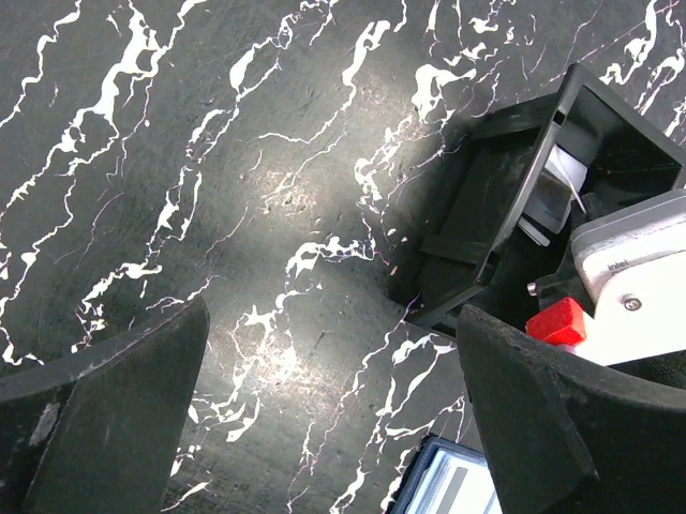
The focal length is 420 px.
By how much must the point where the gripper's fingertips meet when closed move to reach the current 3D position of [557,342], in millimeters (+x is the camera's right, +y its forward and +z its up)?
(76, -9, -9)

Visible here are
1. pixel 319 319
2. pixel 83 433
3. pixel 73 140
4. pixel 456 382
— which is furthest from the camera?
pixel 456 382

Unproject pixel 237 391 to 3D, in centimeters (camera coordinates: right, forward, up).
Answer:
(-6.7, 28.6, -9.0)

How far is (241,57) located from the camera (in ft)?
0.85

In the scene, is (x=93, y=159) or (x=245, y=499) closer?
(x=93, y=159)

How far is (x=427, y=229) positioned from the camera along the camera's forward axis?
0.31m

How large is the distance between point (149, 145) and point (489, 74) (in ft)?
0.80

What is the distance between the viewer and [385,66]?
0.29m

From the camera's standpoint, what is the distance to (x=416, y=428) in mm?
332

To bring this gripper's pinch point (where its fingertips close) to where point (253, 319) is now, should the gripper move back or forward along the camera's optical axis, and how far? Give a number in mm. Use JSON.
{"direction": "forward", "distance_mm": 133}

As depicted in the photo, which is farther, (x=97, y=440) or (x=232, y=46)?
(x=232, y=46)

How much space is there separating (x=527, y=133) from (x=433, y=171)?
71mm

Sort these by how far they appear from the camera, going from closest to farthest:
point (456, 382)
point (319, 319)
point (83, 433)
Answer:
point (83, 433), point (319, 319), point (456, 382)

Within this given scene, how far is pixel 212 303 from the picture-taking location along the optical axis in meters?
0.27

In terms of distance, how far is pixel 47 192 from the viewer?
23.8 cm

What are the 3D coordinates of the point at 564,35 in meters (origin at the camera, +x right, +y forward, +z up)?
(0.179, 0.325, 0.176)

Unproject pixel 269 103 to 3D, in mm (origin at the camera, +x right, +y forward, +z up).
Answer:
(-42, 267, 100)

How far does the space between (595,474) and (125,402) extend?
9.3 centimetres

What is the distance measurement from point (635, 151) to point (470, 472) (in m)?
0.27

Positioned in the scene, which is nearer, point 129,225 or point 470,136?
point 129,225

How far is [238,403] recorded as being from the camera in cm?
28.7

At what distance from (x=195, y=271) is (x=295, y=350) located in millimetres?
87

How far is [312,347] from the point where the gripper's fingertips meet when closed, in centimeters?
15.5

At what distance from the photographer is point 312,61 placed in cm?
27.1

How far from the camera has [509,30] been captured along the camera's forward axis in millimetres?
310

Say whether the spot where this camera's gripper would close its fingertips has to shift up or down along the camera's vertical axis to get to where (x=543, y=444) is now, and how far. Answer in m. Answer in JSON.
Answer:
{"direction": "down", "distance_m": 0.019}

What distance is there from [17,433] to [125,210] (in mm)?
212
